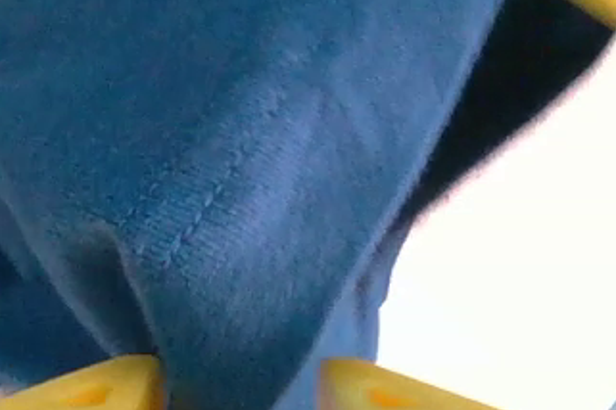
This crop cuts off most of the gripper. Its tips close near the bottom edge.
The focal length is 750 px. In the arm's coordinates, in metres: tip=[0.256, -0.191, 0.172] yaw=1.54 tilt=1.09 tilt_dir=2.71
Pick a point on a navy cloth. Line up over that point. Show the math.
Navy cloth: at (171, 152)
Spot straight below the gripper: (238, 395)
Gap right in the picture ≈ -0.020 m
Gap up in the picture ≈ 0.022 m
Picture right, in the arm's axes = (cos(yaw), sin(yaw)) = (cos(1.54), sin(1.54)) = (0.031, 1.000)
Picture up, in the arm's axes = (-sin(yaw), cos(yaw)) = (-1.000, 0.031)
Move = gap right * picture right + gap up * picture up = -0.020 * (0.031, 1.000) + 0.022 * (-1.000, 0.031) = (-0.023, -0.019) m
New position = tip + move = (0.256, -0.191) + (-0.023, -0.019) = (0.233, -0.210) m
Length of the move = sqrt((-0.023)^2 + (-0.019)^2) = 0.030 m
Lined up already (within 0.02 m)? 0.030 >= 0.02, so no
